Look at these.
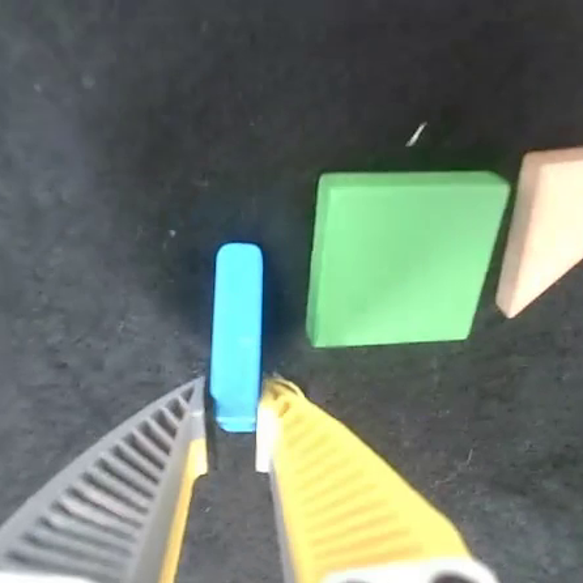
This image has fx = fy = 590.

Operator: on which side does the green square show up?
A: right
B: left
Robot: A
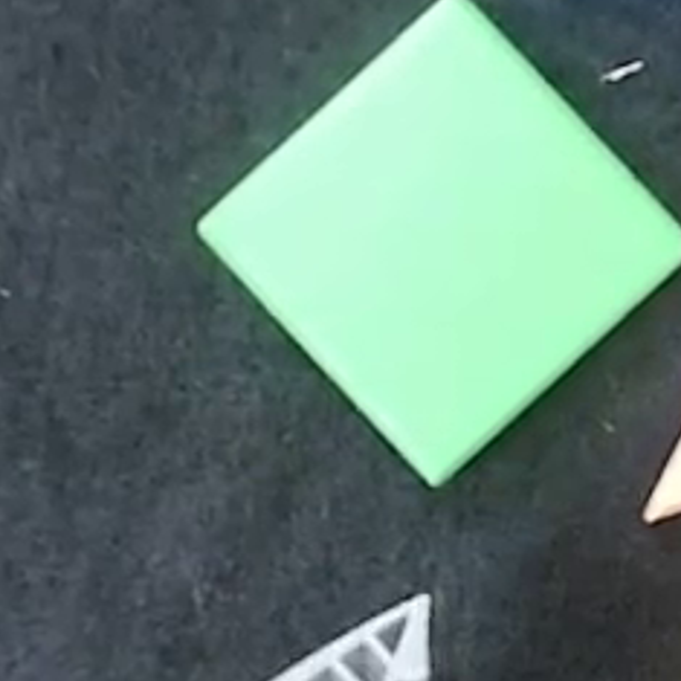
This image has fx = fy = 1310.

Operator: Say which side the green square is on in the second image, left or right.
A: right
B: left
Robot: A
